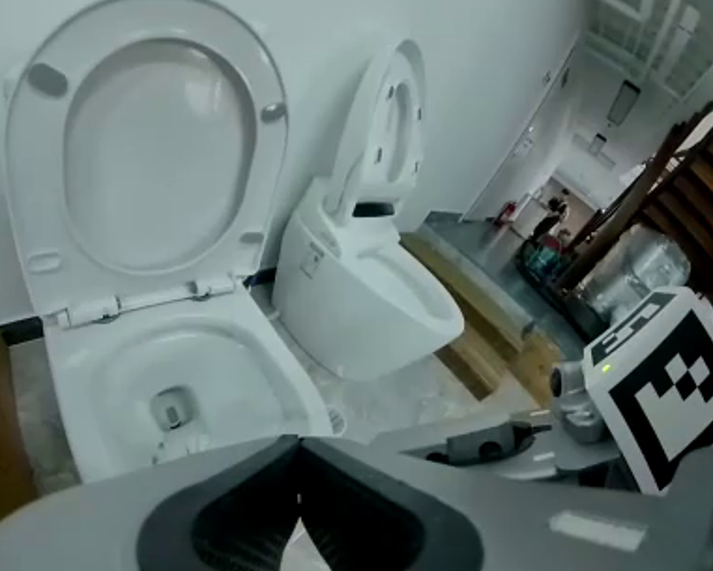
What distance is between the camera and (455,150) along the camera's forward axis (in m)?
1.655

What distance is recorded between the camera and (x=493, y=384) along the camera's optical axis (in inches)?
50.50

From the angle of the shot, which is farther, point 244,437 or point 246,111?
point 244,437

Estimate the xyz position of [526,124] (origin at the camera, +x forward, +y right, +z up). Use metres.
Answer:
(2.357, 1.616, 1.467)

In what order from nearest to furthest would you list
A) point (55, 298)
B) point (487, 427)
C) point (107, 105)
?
point (487, 427)
point (107, 105)
point (55, 298)

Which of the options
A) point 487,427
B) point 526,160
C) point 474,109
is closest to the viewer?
point 487,427

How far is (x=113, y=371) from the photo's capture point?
1.038ft

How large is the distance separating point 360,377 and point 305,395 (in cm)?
59.4

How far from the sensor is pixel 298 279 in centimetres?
88.5

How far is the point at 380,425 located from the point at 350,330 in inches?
14.57

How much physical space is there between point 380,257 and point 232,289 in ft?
2.230

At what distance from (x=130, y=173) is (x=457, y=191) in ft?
7.420

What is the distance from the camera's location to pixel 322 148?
86.3 cm

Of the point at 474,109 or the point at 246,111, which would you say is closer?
the point at 246,111

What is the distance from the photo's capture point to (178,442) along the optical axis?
1.380 feet

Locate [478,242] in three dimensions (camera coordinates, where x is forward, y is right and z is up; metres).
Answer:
(2.715, 1.171, 0.413)

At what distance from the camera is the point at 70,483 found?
0.325 metres

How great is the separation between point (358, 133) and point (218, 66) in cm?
47.1

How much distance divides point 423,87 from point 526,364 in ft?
5.154

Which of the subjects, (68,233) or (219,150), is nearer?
(68,233)

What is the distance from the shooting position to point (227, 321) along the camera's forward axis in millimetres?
453

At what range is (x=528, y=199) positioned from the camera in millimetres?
4441

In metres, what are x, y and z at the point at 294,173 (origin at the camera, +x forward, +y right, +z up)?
(0.848, -0.184, 0.357)
